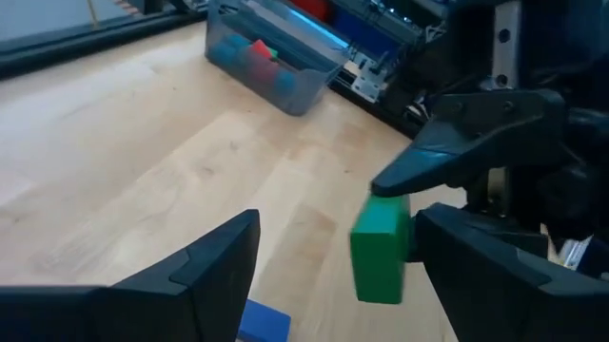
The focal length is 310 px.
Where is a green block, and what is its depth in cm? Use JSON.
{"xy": [379, 232], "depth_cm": 9.6}
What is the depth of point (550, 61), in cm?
14.1
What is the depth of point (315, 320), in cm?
26.1
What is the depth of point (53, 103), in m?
0.294
